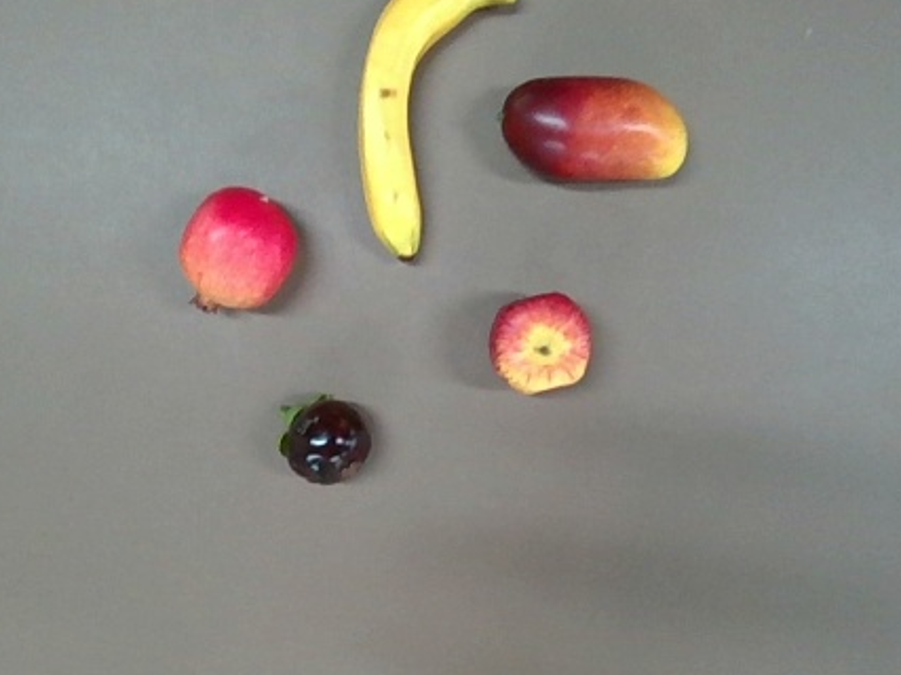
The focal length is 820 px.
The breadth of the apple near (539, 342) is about 0.066 m.
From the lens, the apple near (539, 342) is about 0.536 m away.
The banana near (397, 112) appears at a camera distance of 0.534 m.
